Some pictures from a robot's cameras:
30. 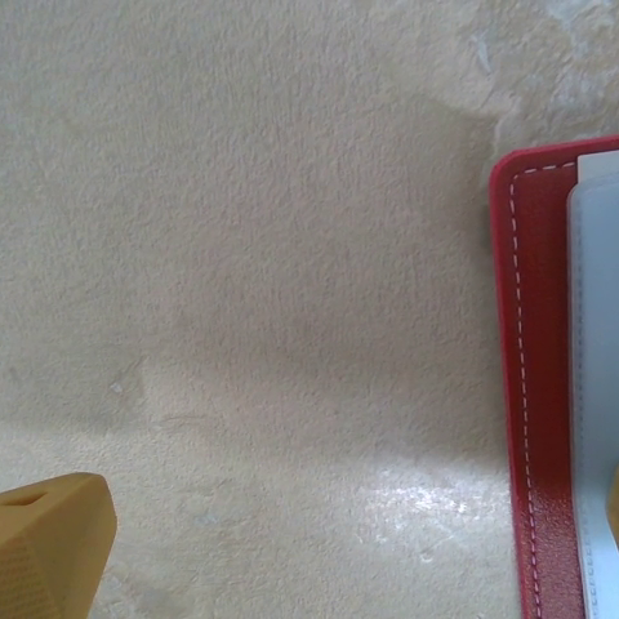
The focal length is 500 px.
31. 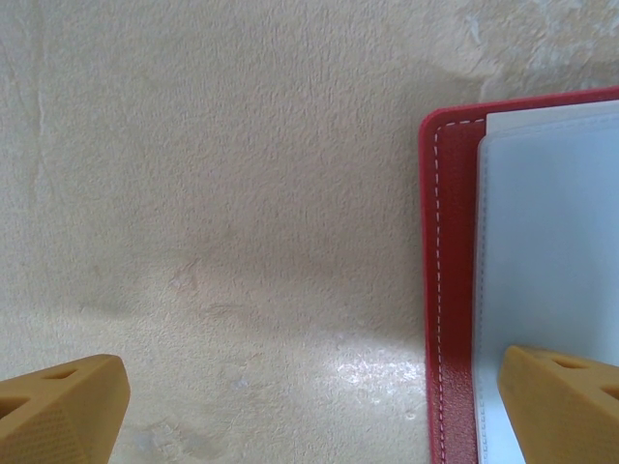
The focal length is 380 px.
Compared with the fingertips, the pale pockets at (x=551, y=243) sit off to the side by 56 mm right.
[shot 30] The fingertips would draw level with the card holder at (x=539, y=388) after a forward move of 9 mm.
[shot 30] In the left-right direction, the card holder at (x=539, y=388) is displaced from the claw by 35 mm right.
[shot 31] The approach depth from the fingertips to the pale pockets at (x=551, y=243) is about 7 mm.
